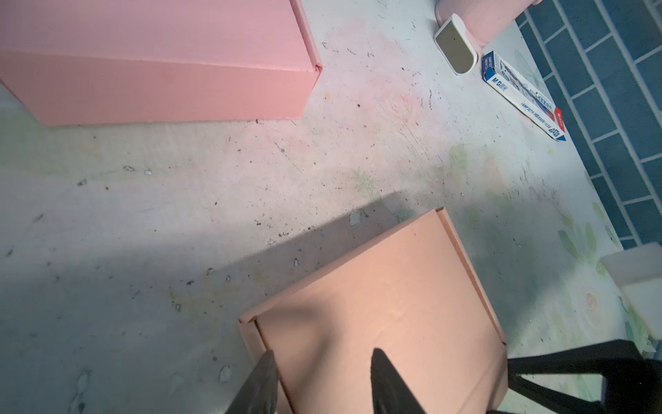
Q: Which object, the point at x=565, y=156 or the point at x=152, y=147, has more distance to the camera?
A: the point at x=565, y=156
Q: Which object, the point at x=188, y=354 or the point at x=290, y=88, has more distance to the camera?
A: the point at x=290, y=88
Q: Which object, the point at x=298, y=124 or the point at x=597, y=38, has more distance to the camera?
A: the point at x=597, y=38
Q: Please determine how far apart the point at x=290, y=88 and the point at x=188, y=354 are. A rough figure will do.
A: 16 centimeters
